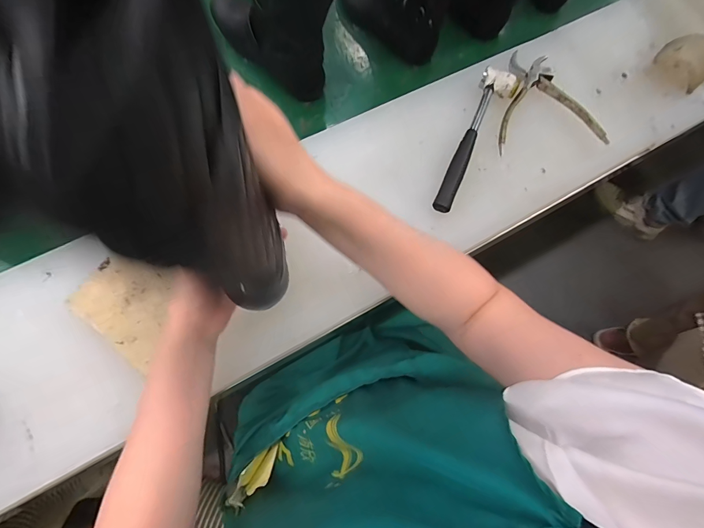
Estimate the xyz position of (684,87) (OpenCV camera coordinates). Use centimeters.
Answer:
(50.1, -26.6, 53.5)

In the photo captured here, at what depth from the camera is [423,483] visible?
253 mm

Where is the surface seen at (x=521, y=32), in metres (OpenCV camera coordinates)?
(0.311, -0.425, 0.660)

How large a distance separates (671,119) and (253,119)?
62.8 cm

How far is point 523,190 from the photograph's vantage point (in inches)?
19.22

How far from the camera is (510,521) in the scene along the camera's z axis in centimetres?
19.9

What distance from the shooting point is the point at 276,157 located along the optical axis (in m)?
0.249

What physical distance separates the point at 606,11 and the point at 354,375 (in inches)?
25.90

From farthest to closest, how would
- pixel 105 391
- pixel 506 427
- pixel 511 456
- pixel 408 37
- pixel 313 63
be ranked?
pixel 408 37 > pixel 313 63 > pixel 105 391 > pixel 506 427 > pixel 511 456

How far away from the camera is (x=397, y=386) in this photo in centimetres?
41.5

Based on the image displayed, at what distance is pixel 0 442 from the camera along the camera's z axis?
14.53 inches

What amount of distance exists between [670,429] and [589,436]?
4.9 cm

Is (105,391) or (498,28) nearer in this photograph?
(105,391)

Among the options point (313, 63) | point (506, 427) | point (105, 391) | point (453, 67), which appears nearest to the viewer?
point (506, 427)

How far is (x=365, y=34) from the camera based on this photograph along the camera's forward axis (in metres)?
0.620

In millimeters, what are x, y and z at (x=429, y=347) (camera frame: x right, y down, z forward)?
(120, 129, 544)

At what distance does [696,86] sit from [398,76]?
0.451 m

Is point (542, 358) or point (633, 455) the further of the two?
point (542, 358)

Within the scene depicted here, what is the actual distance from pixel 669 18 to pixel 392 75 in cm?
44.9

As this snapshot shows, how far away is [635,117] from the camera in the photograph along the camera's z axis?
535 millimetres

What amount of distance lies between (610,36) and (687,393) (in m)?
0.589

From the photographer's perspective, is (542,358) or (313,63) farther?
(313,63)

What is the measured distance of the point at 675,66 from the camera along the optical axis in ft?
1.793
